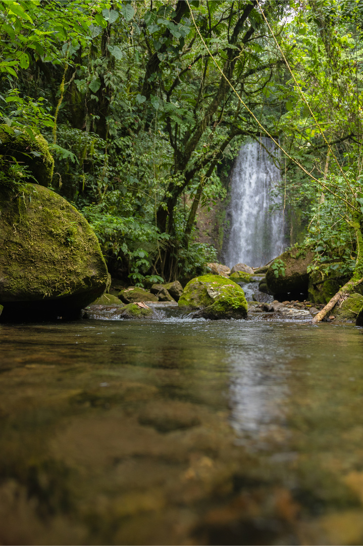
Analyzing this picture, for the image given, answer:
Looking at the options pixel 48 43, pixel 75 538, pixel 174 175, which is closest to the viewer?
pixel 75 538

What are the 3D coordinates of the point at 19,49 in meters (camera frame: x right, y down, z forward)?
(-2.41, -3.32, 5.18)

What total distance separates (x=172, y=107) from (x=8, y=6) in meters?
4.95

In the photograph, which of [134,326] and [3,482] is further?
[134,326]

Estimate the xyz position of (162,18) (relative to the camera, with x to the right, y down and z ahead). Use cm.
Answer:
(-32, -436, 596)

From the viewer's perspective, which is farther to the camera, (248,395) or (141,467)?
(248,395)

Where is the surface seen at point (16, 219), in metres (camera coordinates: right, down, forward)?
(-1.87, -0.61, 3.93)

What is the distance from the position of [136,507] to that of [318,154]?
9.57 metres

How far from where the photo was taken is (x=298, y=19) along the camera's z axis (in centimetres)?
669

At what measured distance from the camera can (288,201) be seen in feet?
53.2

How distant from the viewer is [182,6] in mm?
6398

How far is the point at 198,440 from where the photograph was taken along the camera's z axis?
78 cm

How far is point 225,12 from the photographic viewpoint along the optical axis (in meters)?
7.21

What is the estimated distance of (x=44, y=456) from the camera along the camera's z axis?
0.74 m

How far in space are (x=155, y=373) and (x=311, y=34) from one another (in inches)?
288

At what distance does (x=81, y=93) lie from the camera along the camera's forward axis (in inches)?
279

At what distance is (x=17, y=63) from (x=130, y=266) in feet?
20.4

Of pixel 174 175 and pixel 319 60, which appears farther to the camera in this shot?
pixel 174 175

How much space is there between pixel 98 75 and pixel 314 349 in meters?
6.81

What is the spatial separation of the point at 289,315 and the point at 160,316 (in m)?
2.36

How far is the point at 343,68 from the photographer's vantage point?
5.97 meters

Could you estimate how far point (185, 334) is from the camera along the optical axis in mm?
3309

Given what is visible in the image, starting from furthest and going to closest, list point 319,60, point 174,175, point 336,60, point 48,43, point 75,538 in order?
point 174,175
point 319,60
point 336,60
point 48,43
point 75,538
